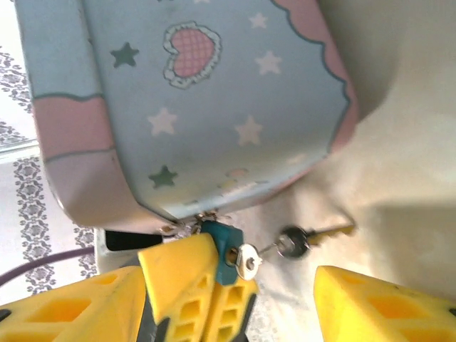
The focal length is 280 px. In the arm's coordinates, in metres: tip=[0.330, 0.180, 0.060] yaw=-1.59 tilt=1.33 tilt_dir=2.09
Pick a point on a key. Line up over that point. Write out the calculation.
Key: at (247, 261)
Where the gripper would land: (360, 239)
Gap right in the picture ≈ -0.010 m
Gap up in the picture ≈ -0.021 m
Picture right, in the arm's axes = (cos(yaw), sin(yaw)) = (cos(-1.59), sin(-1.59)) = (-0.019, -1.000)
Picture up, in the arm's axes = (-sin(yaw), cos(yaw)) = (1.000, -0.019)
Move = gap right × picture right + gap up × picture up = -0.010 × (-0.019, -1.000) + (-0.021) × (1.000, -0.019) = (-0.021, 0.010) m
New position = tip + move = (0.330, 0.180) + (-0.021, 0.010) = (0.309, 0.190) m
Distance to move = √((-0.021)² + 0.010²) = 0.023 m
Lined up to begin with (within 0.02 m)? 0.023 ≥ 0.02, so no
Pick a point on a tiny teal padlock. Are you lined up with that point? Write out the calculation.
Tiny teal padlock: at (225, 249)
Where the gripper would land: (360, 239)
Gap right in the picture ≈ -0.018 m
Gap up in the picture ≈ -0.021 m
Picture right, in the arm's axes = (cos(yaw), sin(yaw)) = (cos(-1.59), sin(-1.59)) = (-0.019, -1.000)
Picture up, in the arm's axes = (-sin(yaw), cos(yaw)) = (1.000, -0.019)
Move = gap right × picture right + gap up × picture up = -0.018 × (-0.019, -1.000) + (-0.021) × (1.000, -0.019) = (-0.021, 0.018) m
New position = tip + move = (0.330, 0.180) + (-0.021, 0.018) = (0.309, 0.198) m
Distance to move = √((-0.021)² + 0.018²) = 0.028 m
Lined up (within 0.02 m)? 0.028 ≥ 0.02, so no
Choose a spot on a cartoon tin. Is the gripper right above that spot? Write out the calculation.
Cartoon tin: at (192, 107)
Where the gripper would land: (360, 239)
Gap right in the picture ≈ -0.028 m
Gap up in the picture ≈ 0.051 m
Picture right, in the arm's axes = (cos(yaw), sin(yaw)) = (cos(-1.59), sin(-1.59)) = (-0.019, -1.000)
Picture up, in the arm's axes = (-sin(yaw), cos(yaw)) = (1.000, -0.019)
Move = gap right × picture right + gap up × picture up = -0.028 × (-0.019, -1.000) + 0.051 × (1.000, -0.019) = (0.052, 0.027) m
New position = tip + move = (0.330, 0.180) + (0.052, 0.027) = (0.382, 0.207) m
Distance to move = √(0.052² + 0.027²) = 0.059 m
Lined up (within 0.02 m)? 0.059 ≥ 0.02, so no
